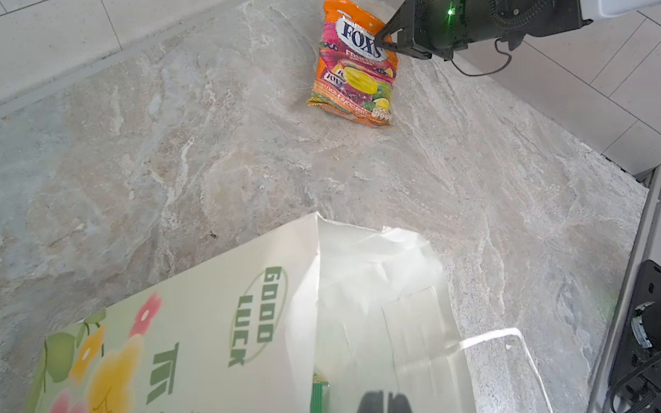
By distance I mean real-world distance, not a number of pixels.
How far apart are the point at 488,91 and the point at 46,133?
2.053 feet

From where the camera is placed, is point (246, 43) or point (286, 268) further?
point (246, 43)

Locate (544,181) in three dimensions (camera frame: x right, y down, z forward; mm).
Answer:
(330, -35, 526)

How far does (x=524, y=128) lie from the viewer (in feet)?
1.892

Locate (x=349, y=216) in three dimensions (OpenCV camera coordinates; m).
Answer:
(0.025, 0.012, 0.458)

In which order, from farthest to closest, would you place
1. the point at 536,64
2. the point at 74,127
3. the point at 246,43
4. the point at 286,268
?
1. the point at 536,64
2. the point at 246,43
3. the point at 74,127
4. the point at 286,268

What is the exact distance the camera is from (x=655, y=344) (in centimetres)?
39.2

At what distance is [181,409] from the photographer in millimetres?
151

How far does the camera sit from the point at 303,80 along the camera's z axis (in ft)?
1.844

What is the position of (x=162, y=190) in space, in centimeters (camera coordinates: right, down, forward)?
(-18.8, -1.7, 44.8)

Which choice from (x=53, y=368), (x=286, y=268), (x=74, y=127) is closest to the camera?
(x=286, y=268)

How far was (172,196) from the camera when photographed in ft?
1.461

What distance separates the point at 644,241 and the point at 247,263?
0.601 meters

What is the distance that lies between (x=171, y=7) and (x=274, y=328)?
0.597 meters

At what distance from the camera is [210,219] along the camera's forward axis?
0.437 meters

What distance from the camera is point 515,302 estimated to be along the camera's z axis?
0.429 meters

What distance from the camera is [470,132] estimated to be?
55.5 centimetres

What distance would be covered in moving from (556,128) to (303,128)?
1.422ft

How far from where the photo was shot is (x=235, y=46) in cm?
57.6

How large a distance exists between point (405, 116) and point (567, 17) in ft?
0.860

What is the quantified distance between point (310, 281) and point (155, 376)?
0.089 m

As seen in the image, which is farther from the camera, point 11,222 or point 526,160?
point 526,160
